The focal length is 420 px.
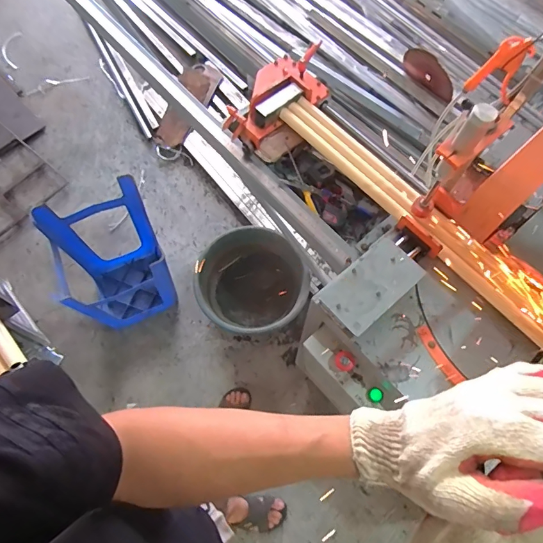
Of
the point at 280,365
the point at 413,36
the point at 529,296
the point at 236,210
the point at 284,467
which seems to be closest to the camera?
the point at 284,467

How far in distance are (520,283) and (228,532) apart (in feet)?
2.304

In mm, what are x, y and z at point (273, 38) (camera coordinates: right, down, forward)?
(9, -1246, 2220)

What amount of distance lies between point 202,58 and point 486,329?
2045mm

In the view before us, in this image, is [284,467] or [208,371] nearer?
[284,467]

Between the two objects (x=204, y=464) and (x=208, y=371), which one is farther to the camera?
(x=208, y=371)

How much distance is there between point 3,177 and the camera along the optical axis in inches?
74.68

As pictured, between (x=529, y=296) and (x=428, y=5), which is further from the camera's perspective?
(x=428, y=5)

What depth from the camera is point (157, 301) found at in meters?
1.563

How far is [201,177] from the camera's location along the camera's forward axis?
1863 mm

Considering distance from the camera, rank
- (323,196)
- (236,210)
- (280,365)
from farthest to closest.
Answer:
(236,210), (280,365), (323,196)

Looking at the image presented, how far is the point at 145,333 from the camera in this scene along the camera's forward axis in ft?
5.309

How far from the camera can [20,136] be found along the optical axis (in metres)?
1.974

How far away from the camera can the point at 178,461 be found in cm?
33.7

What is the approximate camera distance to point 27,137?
6.514 ft

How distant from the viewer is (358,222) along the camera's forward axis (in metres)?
1.043

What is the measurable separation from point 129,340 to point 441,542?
147.3 cm

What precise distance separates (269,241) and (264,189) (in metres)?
0.537

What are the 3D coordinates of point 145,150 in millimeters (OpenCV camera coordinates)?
(-587, -560, 1930)

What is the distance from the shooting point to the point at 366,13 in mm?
2124

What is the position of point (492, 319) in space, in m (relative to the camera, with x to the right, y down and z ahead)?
(0.432, 0.093, 0.815)

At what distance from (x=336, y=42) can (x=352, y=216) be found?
4.723ft

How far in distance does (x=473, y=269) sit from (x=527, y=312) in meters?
0.123
